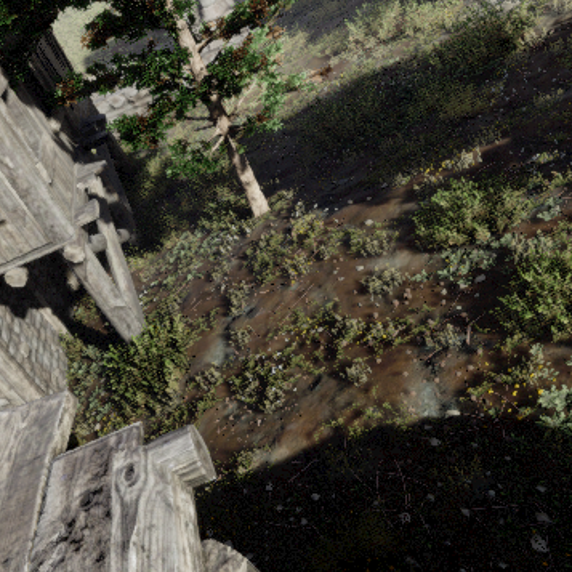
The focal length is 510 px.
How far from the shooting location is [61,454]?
2369mm

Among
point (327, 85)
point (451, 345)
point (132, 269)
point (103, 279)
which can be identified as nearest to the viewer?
point (451, 345)

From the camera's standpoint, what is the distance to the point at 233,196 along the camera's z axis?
40.5 ft

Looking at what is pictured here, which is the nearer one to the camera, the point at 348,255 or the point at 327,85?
the point at 348,255

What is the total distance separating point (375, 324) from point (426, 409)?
1.69 meters

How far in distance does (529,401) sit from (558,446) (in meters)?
0.61

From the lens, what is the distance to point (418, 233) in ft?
27.0

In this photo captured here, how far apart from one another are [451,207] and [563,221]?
4.40ft

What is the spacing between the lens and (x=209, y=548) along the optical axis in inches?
106

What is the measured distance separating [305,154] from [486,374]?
779 cm

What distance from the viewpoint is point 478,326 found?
6654 millimetres

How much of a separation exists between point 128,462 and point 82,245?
600 centimetres

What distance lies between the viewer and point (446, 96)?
10584mm

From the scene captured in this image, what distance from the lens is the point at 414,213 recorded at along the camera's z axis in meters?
8.58

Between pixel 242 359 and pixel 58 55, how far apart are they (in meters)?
10.3

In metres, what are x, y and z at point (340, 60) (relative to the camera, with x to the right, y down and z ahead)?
(1.36, -6.25, 15.77)

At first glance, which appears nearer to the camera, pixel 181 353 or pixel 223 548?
pixel 223 548

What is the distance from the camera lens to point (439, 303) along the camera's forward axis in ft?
23.6

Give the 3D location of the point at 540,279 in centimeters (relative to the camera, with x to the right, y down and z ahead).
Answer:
(269, -2, 612)

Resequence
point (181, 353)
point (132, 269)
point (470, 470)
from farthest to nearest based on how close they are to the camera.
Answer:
point (132, 269) → point (181, 353) → point (470, 470)

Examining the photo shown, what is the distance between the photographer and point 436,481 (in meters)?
5.35

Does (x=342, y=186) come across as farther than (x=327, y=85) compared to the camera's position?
No

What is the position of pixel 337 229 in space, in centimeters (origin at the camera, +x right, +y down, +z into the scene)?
(80, -91, 926)
